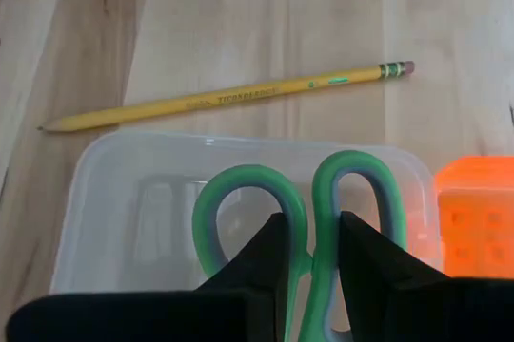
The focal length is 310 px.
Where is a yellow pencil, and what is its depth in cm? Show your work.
Position in the image: (115, 115)
Opposite edges: (39, 128), (413, 66)
Apparent size = √((413 - 39)² + (128 - 66)²) = 379 px
True size ≈ 19.2 cm
Depth = focal length · true size / apparent size = 310 · 19.2 / 379 = 15.7 cm
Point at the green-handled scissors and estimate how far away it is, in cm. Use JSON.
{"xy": [347, 161], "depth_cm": 10.5}
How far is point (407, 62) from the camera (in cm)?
17.0
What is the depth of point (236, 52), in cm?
16.4
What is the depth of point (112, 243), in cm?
13.3
